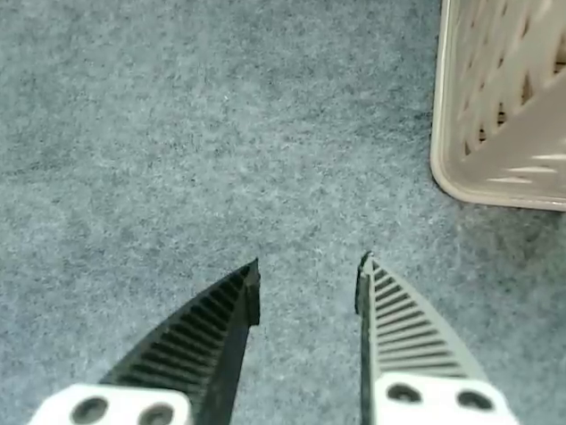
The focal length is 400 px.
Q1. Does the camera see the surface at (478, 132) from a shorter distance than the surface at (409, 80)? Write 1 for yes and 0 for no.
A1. 1

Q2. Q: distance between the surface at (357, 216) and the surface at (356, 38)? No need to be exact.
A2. approx. 85 millimetres

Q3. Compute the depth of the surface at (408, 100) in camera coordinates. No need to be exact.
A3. approx. 186 millimetres

